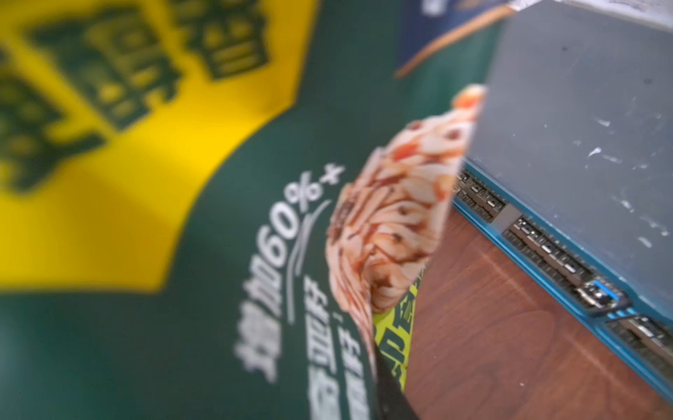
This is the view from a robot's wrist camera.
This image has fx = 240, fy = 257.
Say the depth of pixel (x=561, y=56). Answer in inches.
9.3 in
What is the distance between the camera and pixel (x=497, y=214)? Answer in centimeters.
16.7 cm
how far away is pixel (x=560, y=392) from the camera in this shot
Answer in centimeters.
13.3 cm
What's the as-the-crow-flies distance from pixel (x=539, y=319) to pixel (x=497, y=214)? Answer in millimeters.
66 mm
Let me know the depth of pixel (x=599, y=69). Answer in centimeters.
21.7 cm
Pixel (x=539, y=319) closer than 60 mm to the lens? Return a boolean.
False
